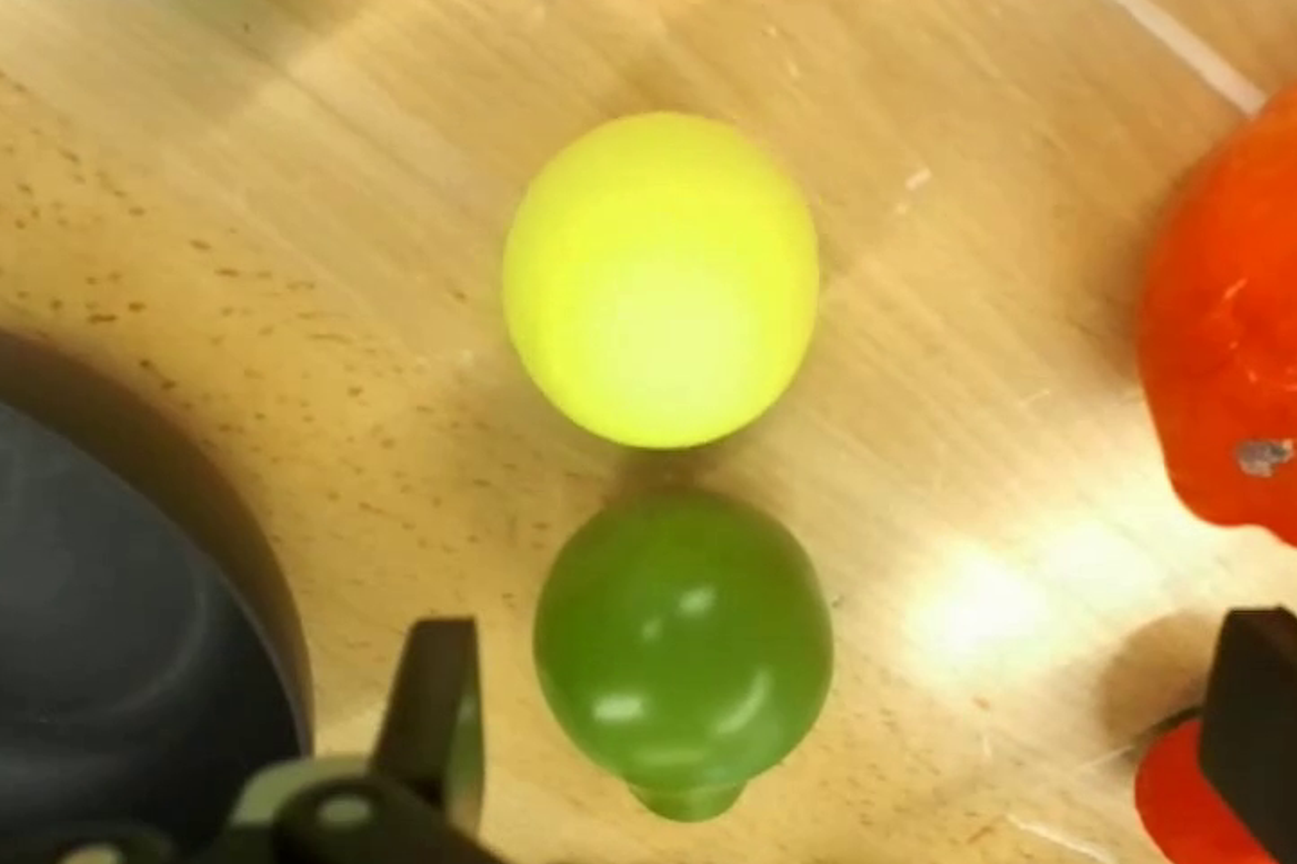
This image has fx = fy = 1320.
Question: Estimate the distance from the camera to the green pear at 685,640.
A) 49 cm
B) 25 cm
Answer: B

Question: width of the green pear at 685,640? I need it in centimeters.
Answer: 6 cm

